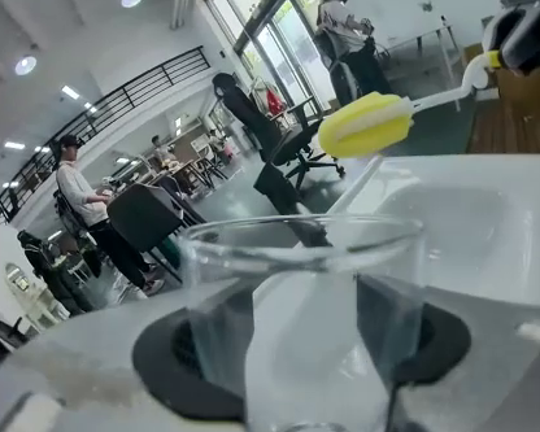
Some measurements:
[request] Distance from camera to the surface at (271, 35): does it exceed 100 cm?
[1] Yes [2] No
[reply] 1
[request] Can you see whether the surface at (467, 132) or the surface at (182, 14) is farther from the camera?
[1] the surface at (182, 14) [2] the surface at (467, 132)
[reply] 1
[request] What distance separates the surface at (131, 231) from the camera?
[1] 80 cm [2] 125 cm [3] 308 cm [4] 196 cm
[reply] 2
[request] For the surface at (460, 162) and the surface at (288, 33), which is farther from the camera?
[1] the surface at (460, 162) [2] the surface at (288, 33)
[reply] 2
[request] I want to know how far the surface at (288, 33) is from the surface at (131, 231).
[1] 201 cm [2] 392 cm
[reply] 2
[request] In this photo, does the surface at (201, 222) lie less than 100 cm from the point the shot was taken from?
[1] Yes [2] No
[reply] 2
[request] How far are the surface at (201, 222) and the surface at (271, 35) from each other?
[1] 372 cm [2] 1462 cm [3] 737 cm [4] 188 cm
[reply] 1
